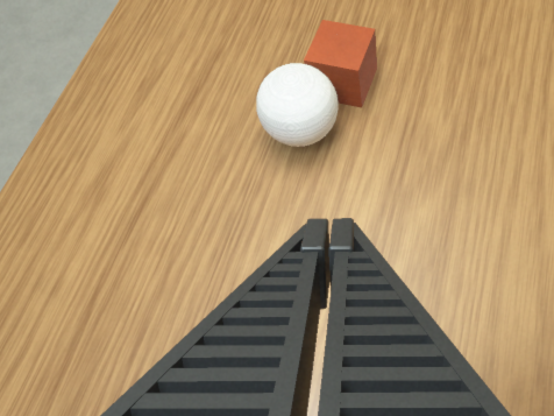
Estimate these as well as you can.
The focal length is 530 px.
Input: To grab the ball @ (297, 105), do I steer left or right?
[A] left [B] right
Output: [A]
Input: Identify whether the surface at (22, 402) is left or right of the gripper in the image.
[A] left [B] right
Output: [A]
Input: distance left right from fingers to the surface at (201, 79)?
[A] 14 cm to the right [B] 14 cm to the left
Output: [B]
Input: I need the distance between the fingertips and the block @ (345, 60).
[A] 56 cm [B] 31 cm
Output: [B]
Input: Operator here: in the gripper camera, should I jog up or down to aim at the surface at (22, 402)?
[A] up [B] down
Output: [B]
Input: How far does the ball @ (297, 105) lie from the point of view of this shot?
[A] 23 cm [B] 40 cm [C] 72 cm
Output: [B]
Input: Tell me the distance between the camera and the surface at (201, 79).
[A] 5 cm [B] 10 cm [C] 50 cm [D] 23 cm
Output: [C]
